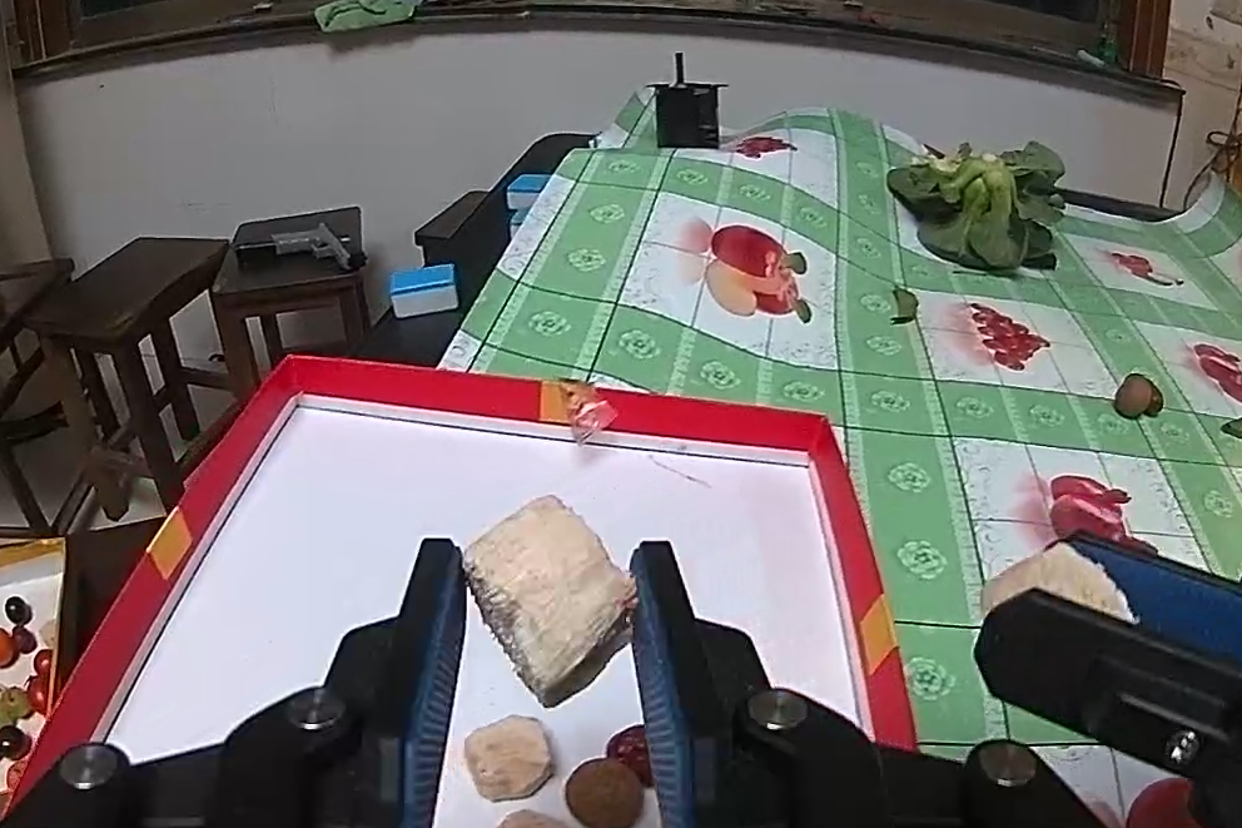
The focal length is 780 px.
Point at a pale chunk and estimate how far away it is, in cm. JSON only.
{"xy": [547, 613], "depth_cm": 10.3}
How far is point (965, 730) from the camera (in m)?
0.224
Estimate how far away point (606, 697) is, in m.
0.242
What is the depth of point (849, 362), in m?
0.445
